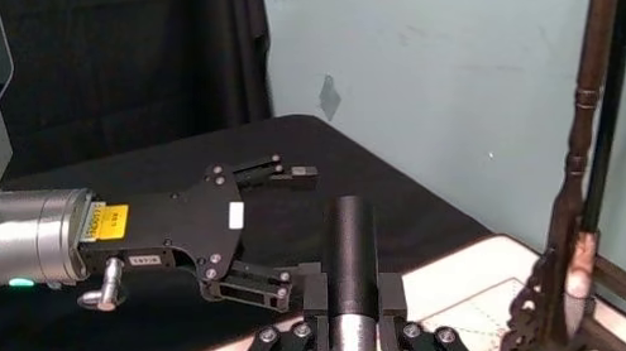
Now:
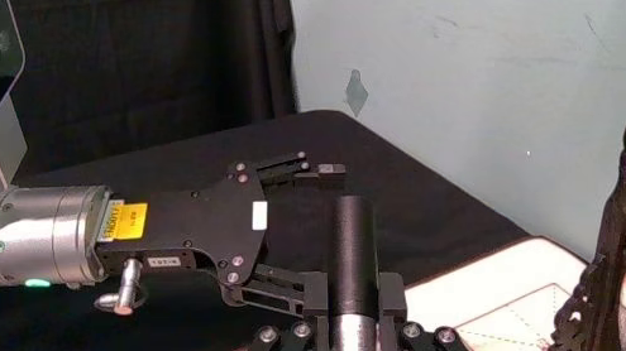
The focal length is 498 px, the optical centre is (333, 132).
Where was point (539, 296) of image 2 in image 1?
[500, 289]
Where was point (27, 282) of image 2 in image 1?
[11, 281]
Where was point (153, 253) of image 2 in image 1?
[134, 251]
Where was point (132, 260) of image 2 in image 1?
[114, 259]
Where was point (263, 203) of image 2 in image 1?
[239, 204]
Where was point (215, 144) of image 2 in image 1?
[191, 148]
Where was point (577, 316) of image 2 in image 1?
[530, 305]
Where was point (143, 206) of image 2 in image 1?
[124, 207]
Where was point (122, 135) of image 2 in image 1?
[97, 140]
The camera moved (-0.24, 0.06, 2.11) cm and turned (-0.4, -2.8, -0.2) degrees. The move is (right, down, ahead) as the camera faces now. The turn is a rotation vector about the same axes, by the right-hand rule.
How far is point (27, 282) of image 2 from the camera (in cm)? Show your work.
Match in image 1: (11, 281)
Lens distortion: small
With the camera's turn undone = (11, 281) rotated by (0.4, 2.8, 0.2) degrees = (45, 272)
Parallax in x = 45 - 27 = 18 px
Pixels from centre = 45 - 333 = -288 px
Depth = (focal length * move right - pixels from centre * move ahead) / parallax = (498 * (-0.24) - (-288) * 2.11) / 18 = (-119.52 - (-607.68)) / 18 = 488.16 / 18 = 27.1 cm
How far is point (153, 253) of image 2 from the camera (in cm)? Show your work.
Match in image 1: (134, 251)
Lens distortion: small
With the camera's turn undone = (134, 251) rotated by (0.4, 2.8, 0.2) degrees = (162, 245)
Parallax in x = 162 - 153 = 9 px, too small to triangulate
Depth by eye ~ 27.3 cm
